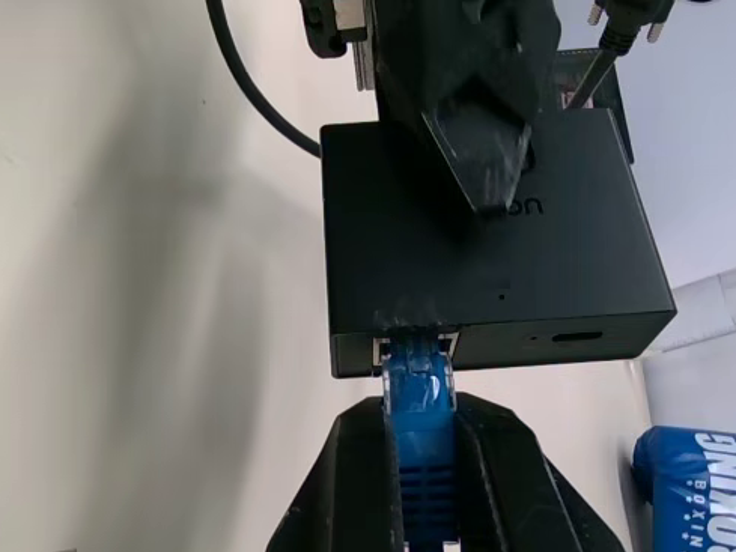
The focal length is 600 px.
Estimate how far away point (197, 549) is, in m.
0.16
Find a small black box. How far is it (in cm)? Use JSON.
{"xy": [554, 282], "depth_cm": 10.1}
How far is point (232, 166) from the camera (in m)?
0.23
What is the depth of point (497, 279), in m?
0.10
